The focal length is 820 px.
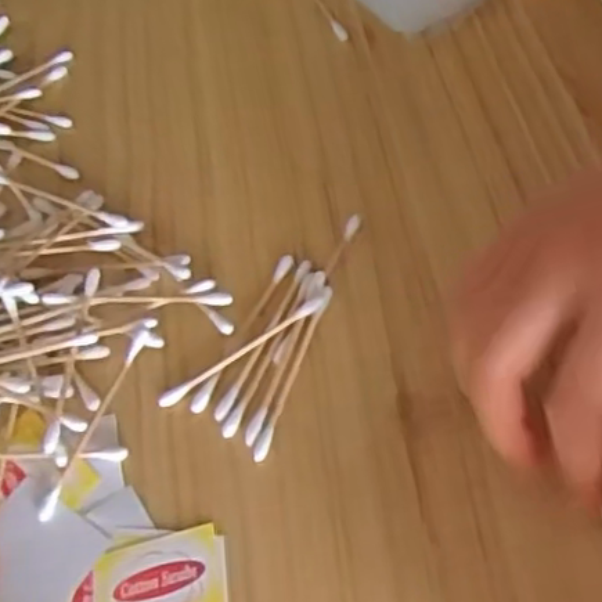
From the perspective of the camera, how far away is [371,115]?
15.23 inches

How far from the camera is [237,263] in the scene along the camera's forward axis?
342mm

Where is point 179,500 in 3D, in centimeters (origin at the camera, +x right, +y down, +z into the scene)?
(-4.0, 6.7, 30.0)

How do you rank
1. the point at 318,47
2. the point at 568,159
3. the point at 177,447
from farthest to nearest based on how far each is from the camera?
the point at 318,47, the point at 568,159, the point at 177,447

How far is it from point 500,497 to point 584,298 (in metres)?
0.082

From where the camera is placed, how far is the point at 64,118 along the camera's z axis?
401 mm

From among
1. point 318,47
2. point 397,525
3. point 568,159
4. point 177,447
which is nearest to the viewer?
point 397,525

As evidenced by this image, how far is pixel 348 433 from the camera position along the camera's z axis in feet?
0.982

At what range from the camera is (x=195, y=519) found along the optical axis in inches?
11.63

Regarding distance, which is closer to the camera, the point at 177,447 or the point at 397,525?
the point at 397,525

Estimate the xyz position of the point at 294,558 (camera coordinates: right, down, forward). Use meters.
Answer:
(-0.001, 0.082, 0.283)

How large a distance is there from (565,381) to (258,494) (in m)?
0.115

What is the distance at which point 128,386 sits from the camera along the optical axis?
321 mm

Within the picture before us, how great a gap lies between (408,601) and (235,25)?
299 mm

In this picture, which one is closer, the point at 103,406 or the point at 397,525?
the point at 397,525

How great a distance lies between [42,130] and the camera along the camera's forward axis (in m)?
0.398

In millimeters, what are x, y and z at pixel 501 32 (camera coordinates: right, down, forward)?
(102, -137, 394)

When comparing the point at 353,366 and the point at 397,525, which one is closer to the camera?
the point at 397,525

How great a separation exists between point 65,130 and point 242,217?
4.17 inches

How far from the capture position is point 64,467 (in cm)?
30.8

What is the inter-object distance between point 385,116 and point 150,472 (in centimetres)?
18.9

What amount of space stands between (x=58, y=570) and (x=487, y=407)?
151 millimetres

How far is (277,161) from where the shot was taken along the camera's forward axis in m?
0.375
